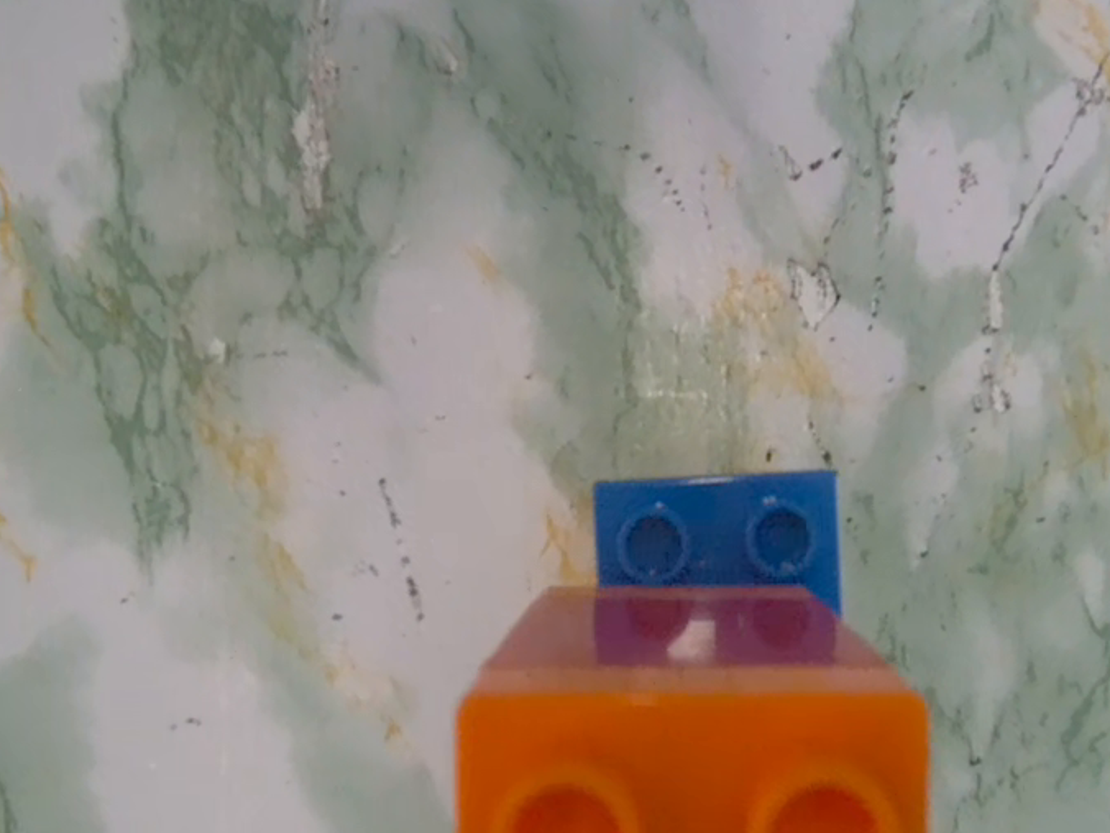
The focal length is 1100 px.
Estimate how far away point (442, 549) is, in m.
0.217
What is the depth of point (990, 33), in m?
0.216
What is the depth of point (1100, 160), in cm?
21.7
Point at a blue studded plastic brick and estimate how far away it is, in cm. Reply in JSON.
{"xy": [675, 529], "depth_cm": 13.8}
